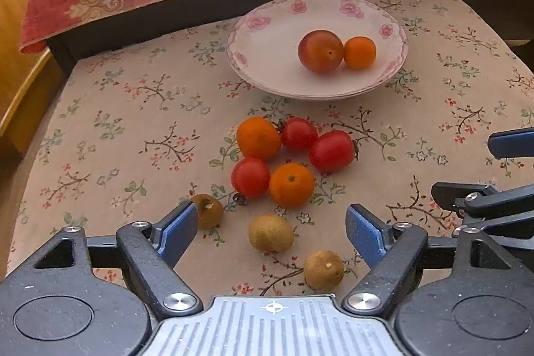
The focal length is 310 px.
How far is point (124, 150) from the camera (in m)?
0.28
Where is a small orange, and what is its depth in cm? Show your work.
Position in the image: (359, 53)
Endpoints: (360, 36), (360, 70)
Apparent size = 70 - 36 = 34 px
Actual size ≈ 3.3 cm
Distance = focal length × actual size / apparent size = 310 × 3.3 / 34 = 30.1 cm
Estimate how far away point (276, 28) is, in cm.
35.5
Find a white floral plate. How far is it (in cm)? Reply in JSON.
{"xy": [257, 38], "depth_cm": 34.2}
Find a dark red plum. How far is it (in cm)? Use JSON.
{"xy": [320, 52], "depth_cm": 28.0}
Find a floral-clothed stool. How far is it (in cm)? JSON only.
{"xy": [106, 113], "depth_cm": 31.6}
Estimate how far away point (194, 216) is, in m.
0.12
